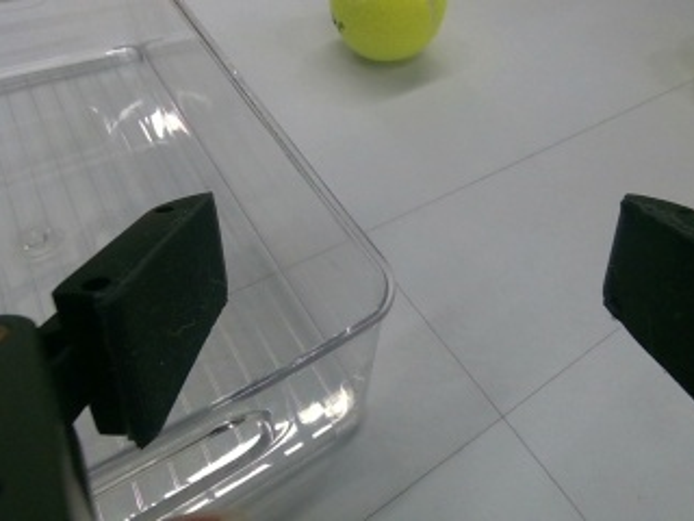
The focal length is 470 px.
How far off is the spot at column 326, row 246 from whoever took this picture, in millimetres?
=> It's about 197 millimetres away.
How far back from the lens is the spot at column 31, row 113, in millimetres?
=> The depth is 244 millimetres.
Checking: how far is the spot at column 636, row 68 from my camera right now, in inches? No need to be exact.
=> Maybe 11 inches.
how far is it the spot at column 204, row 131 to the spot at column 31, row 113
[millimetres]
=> Around 86 millimetres.
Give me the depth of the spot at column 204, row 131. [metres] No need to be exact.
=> Approximately 0.24 metres.
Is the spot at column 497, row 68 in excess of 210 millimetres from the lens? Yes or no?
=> Yes
